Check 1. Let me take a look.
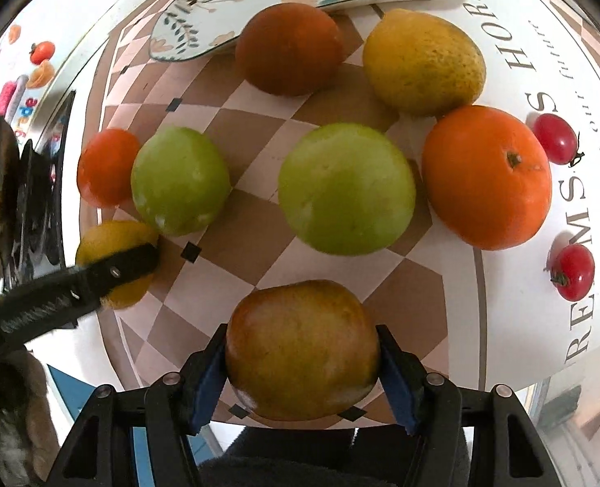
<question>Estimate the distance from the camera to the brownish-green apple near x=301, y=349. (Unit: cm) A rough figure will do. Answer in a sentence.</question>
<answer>It's 7 centimetres away.</answer>
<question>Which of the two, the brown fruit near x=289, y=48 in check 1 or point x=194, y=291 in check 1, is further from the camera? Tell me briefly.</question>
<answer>Farther: point x=194, y=291 in check 1</answer>
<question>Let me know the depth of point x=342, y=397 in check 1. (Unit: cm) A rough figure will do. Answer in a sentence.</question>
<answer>Its depth is about 8 centimetres.</answer>
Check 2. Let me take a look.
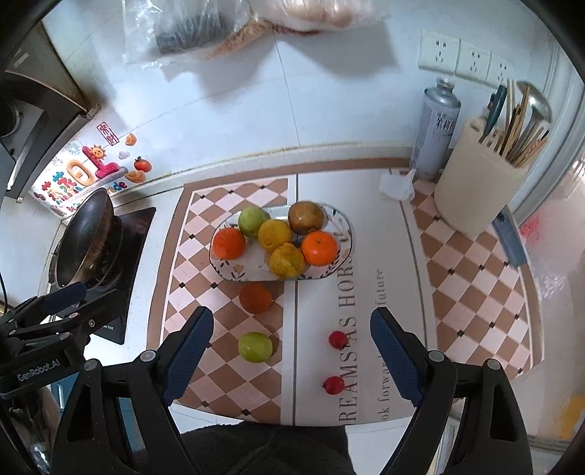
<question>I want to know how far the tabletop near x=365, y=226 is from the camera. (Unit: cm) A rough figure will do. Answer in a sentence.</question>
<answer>The camera is 43 centimetres from the tabletop near x=365, y=226.</answer>
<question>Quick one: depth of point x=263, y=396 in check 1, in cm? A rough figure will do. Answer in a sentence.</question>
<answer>Its depth is about 8 centimetres.</answer>
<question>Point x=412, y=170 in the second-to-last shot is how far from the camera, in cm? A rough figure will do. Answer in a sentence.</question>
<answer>It's 11 centimetres away.</answer>
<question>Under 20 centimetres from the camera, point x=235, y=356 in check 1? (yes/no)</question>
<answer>yes</answer>
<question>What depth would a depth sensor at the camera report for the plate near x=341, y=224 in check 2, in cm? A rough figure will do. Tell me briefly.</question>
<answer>Somewhere near 42 centimetres.</answer>
